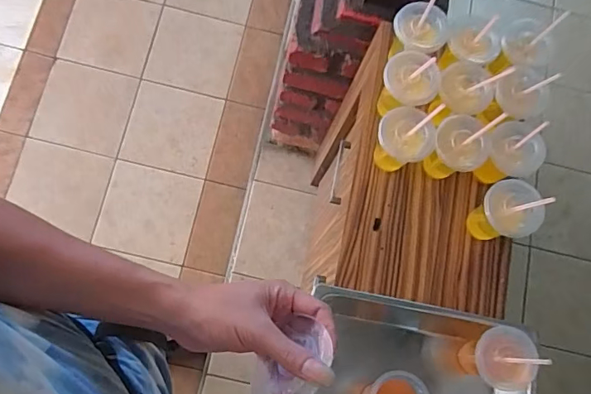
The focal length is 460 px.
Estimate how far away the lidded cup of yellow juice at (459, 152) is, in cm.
74.6
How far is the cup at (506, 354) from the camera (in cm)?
68.7
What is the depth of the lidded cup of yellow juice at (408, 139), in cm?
74.5
